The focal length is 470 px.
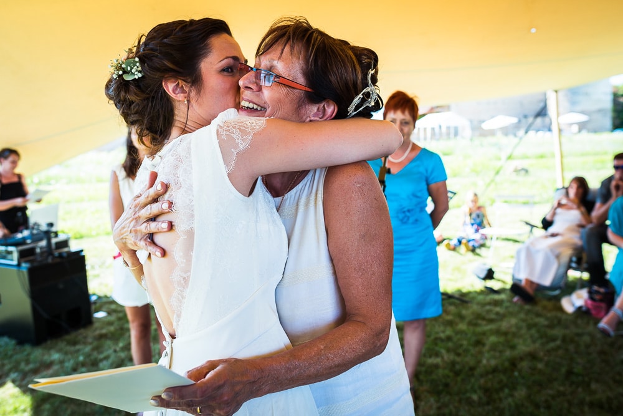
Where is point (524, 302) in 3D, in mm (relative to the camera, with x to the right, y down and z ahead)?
(2393, 1065, 5301)

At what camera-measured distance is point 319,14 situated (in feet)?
11.0

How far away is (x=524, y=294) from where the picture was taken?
532 centimetres

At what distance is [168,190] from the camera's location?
43.5 inches

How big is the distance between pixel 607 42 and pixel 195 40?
15.2 feet

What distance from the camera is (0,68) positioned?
9.64 feet

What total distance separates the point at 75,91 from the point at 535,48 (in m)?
4.17

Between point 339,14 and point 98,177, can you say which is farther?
point 98,177

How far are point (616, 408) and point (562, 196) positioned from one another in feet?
12.2

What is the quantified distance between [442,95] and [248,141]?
5.68m

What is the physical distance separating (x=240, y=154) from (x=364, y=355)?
0.57m

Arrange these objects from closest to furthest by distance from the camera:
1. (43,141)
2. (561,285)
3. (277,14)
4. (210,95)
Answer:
(210,95) < (277,14) < (43,141) < (561,285)

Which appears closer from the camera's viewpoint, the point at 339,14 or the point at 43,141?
the point at 339,14

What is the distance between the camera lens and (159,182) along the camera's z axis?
3.67ft

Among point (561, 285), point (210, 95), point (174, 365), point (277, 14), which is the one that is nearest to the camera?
point (174, 365)

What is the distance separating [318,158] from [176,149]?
1.11 ft

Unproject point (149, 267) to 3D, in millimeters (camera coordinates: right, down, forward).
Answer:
(-418, 155, 1218)

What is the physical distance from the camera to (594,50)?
488cm

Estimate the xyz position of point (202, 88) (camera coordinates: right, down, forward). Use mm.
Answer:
(-370, -405, 1604)

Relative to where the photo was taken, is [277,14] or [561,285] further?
[561,285]

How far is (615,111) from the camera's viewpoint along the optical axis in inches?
534

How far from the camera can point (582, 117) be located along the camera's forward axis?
482 inches

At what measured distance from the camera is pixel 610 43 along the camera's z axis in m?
4.71
